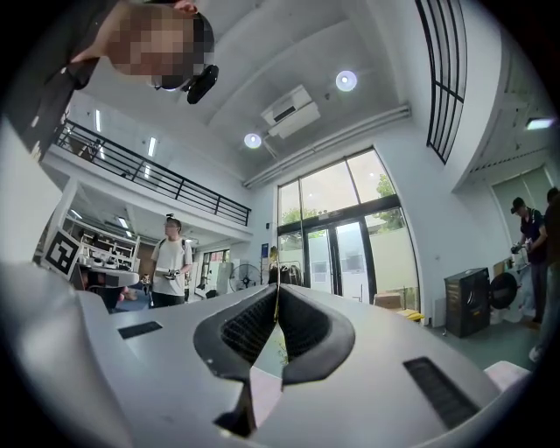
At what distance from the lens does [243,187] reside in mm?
5198

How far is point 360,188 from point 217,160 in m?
4.653

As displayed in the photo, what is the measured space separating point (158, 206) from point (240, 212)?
8.827ft

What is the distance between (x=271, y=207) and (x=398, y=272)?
388.6 centimetres

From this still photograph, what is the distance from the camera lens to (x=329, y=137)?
10.769ft

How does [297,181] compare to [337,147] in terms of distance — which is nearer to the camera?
[337,147]

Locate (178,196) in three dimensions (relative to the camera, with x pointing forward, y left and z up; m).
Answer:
(3.070, 2.793, 0.660)

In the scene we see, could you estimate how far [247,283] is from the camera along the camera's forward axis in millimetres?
2885

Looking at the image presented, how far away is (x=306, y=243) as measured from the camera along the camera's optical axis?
350.7 centimetres

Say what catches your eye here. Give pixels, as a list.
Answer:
- thin handle (278, 286)

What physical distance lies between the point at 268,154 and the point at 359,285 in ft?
17.311

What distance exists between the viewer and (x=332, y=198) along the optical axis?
3.465 m

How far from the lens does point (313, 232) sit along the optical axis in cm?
350.2

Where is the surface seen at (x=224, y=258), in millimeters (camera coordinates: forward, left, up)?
(5476, 2457, -1689)

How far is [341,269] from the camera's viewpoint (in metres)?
2.745

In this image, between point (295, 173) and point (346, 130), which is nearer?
point (346, 130)

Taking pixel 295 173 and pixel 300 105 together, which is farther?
pixel 295 173

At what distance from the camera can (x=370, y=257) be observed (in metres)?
2.450
